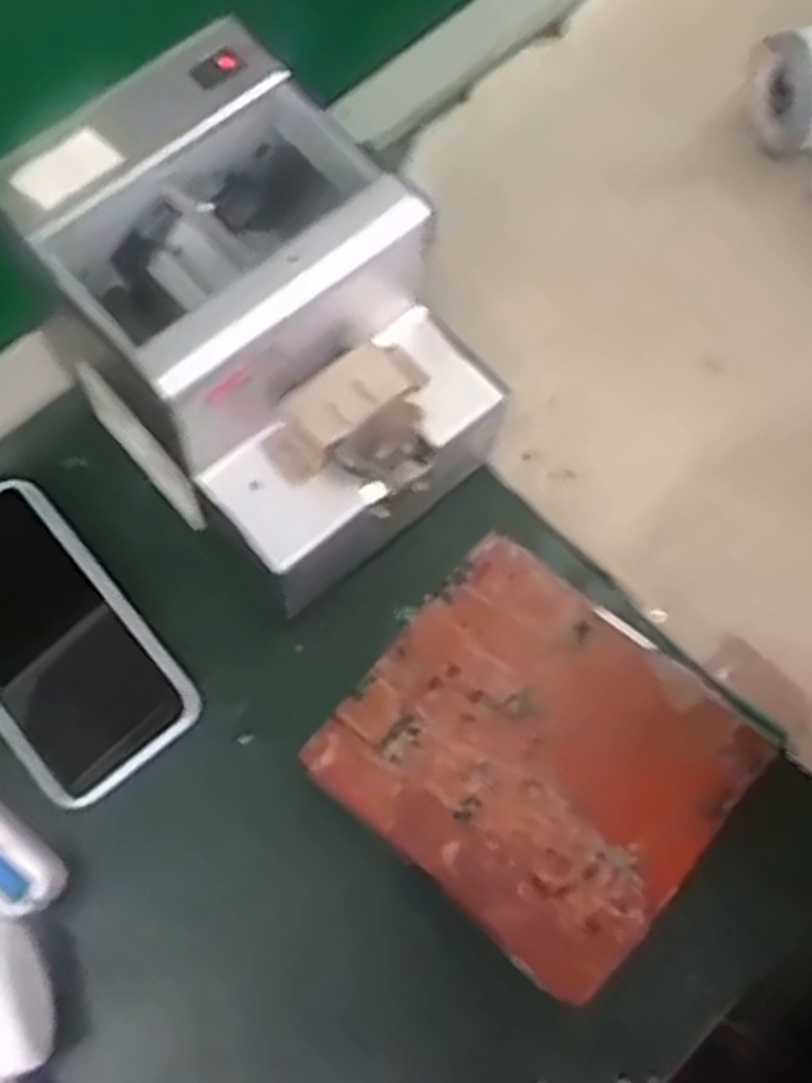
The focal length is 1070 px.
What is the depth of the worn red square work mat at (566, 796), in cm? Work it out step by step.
Edge pixels: (392, 643), (677, 890)
Actual size ≈ 15.7 cm
Apparent size = √((677 − 392)² + (890 − 643)²) = 377 px
Distance from the camera = focal length × actual size / apparent size = 1070 × 15.7 / 377 = 44.6 cm
